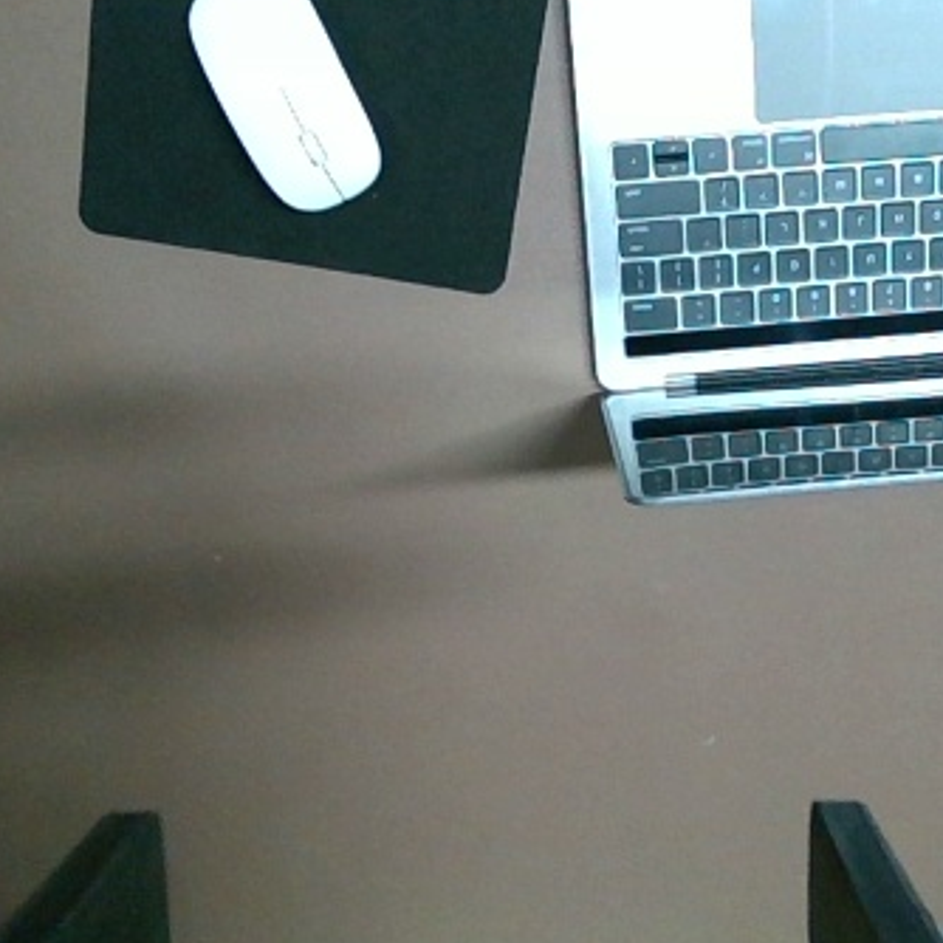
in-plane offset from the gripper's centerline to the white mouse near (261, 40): left by 124mm, up by 201mm
